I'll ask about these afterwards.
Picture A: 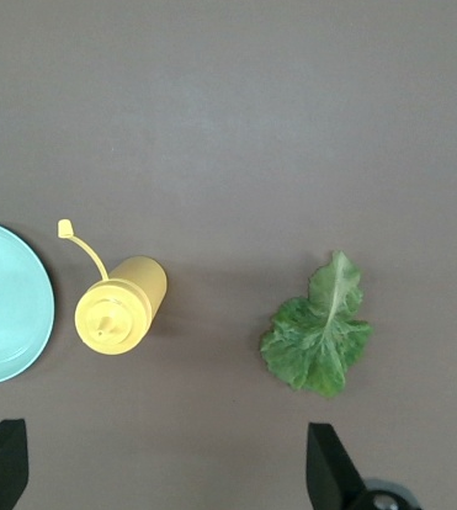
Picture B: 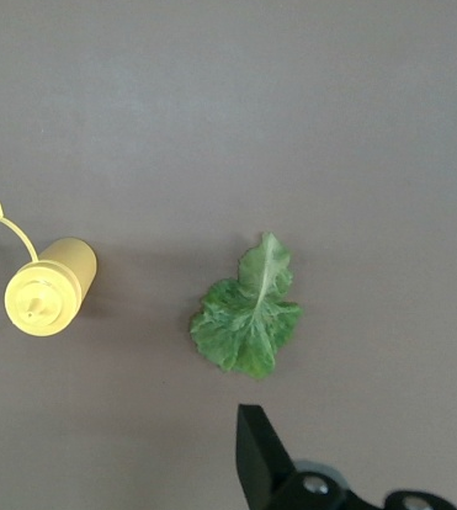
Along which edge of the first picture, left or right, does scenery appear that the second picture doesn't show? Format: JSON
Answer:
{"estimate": "left"}
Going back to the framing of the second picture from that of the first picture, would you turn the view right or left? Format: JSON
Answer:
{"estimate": "right"}
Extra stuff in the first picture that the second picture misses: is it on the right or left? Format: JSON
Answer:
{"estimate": "left"}
